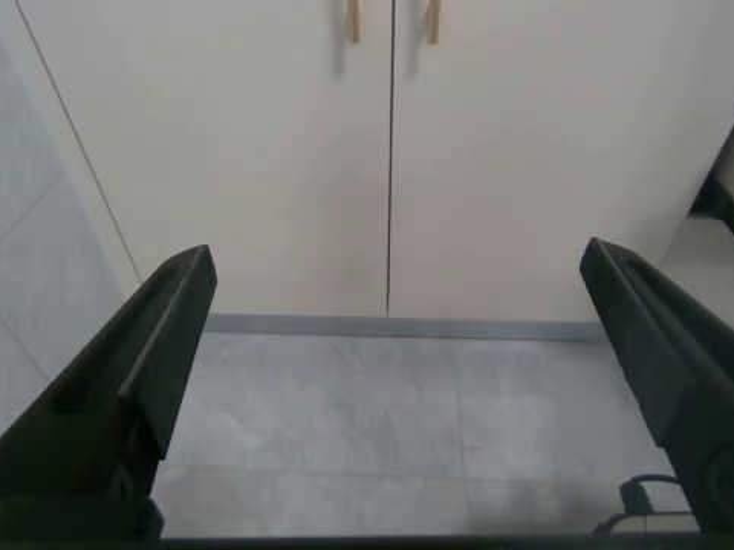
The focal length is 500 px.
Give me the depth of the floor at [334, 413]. 35.5 inches.
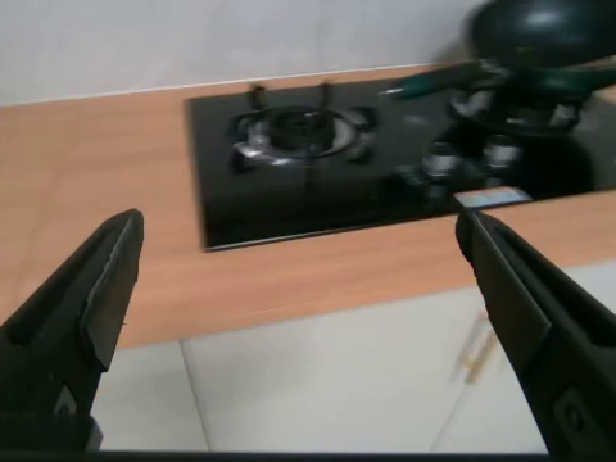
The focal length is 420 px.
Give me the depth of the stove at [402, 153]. 22.8 inches.
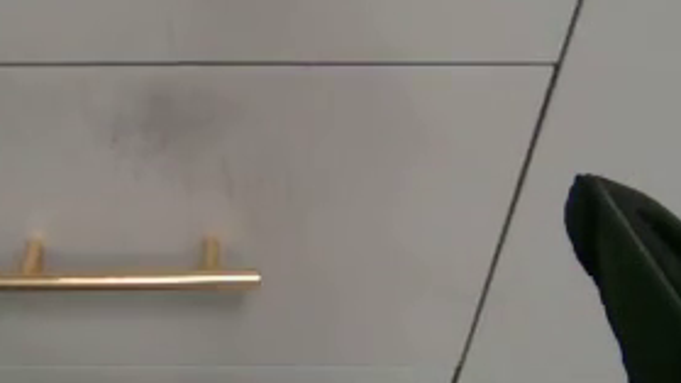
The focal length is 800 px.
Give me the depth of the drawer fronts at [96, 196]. 15.7 inches.
